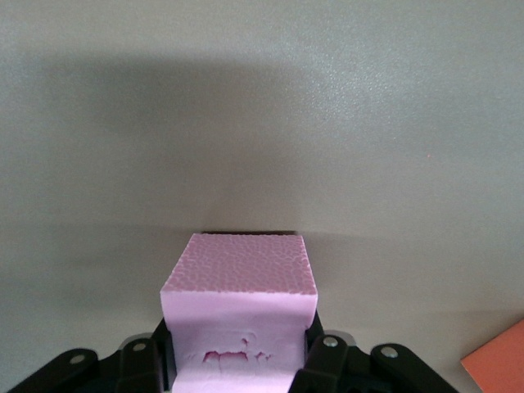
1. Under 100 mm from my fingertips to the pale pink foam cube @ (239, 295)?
Yes.
